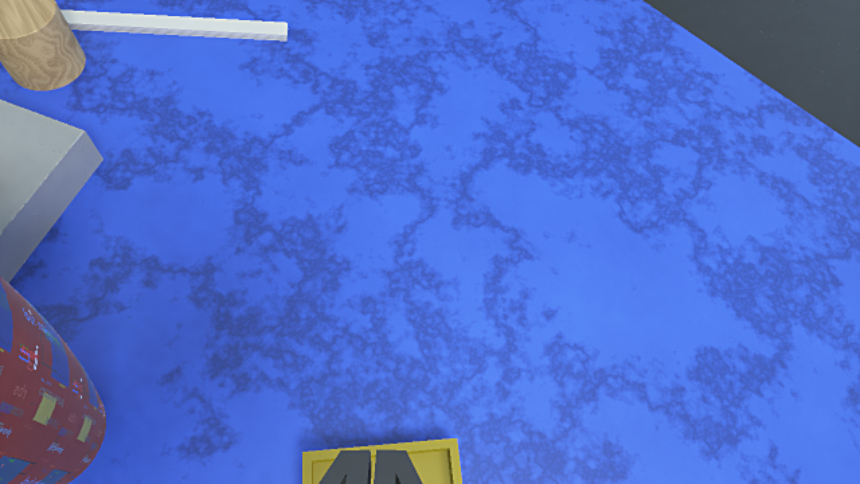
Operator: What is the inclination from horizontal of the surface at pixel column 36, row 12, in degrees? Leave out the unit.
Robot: 0
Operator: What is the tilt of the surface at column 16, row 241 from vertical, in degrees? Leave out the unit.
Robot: 0
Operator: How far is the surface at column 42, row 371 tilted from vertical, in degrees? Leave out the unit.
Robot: 3
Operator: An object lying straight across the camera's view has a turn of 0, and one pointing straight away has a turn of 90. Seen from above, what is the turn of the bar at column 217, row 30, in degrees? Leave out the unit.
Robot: 2
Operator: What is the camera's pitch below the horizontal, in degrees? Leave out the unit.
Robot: 62
